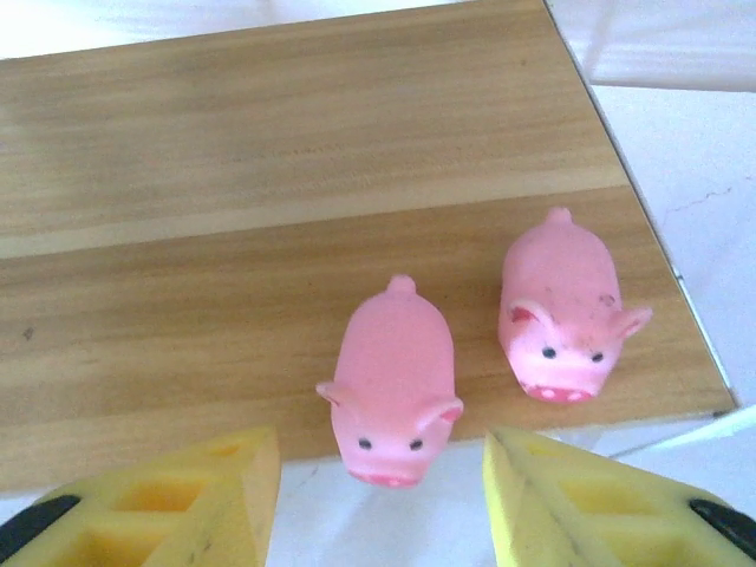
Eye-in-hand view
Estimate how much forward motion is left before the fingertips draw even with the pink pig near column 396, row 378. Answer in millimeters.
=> 17
